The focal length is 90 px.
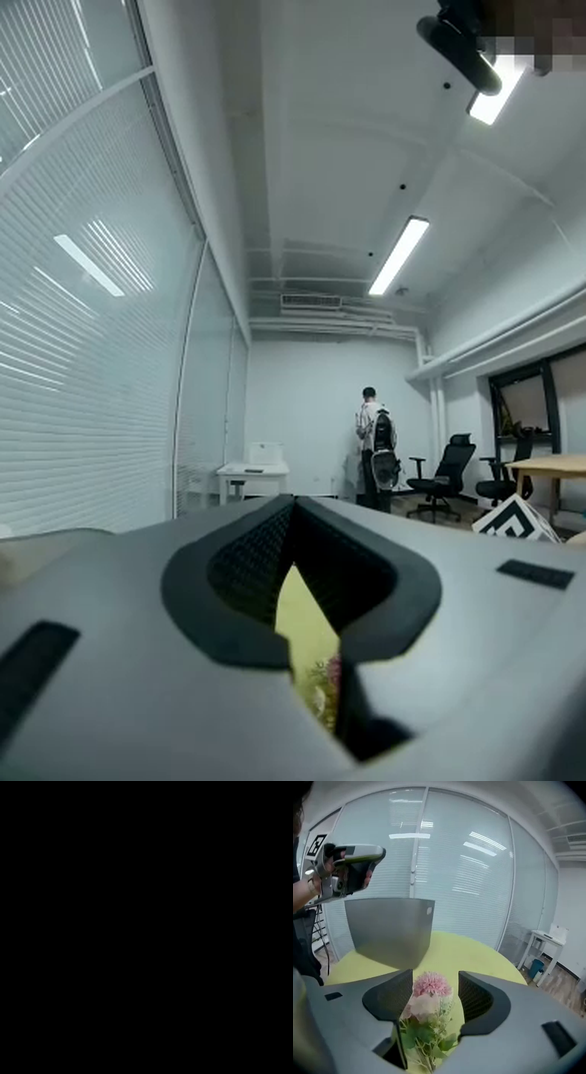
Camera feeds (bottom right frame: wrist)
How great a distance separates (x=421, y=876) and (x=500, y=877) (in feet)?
2.75

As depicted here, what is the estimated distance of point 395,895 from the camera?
0.68m

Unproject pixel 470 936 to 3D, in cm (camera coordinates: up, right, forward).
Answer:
(-9.8, 34.6, 93.3)

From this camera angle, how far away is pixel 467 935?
0.92 meters

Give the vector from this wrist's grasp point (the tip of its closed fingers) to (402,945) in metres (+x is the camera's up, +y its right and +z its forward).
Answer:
(-0.001, -0.093, 0.130)

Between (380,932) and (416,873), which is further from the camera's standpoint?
(416,873)

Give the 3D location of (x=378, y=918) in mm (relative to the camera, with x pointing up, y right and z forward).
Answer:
(26, -177, 215)

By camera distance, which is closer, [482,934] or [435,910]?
[435,910]

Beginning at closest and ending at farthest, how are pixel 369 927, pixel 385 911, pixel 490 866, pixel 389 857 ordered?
1. pixel 385 911
2. pixel 369 927
3. pixel 389 857
4. pixel 490 866

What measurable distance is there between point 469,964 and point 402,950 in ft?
0.90

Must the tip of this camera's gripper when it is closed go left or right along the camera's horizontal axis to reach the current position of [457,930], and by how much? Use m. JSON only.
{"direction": "right", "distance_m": 0.193}

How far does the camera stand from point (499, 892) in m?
0.82

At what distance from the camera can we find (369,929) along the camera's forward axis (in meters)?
0.23

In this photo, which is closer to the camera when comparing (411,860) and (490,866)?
(411,860)

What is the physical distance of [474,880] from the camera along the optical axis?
74.1 cm

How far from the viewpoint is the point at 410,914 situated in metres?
0.20

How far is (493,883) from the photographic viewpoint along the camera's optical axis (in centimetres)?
77.5

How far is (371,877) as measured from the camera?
1.902ft

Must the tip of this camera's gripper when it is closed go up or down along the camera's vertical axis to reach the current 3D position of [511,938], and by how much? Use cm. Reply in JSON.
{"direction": "down", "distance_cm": 9.7}

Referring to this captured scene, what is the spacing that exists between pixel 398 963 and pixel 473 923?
814 millimetres

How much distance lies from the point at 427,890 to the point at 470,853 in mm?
556

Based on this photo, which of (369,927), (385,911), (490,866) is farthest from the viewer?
(490,866)

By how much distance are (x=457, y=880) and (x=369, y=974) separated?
0.87 meters

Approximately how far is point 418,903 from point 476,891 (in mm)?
774

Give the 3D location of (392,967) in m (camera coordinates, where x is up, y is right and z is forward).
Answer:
(-0.150, -0.170, 0.276)

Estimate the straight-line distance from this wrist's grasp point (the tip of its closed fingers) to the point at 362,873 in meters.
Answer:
0.24

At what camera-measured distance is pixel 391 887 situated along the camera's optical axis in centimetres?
65.0
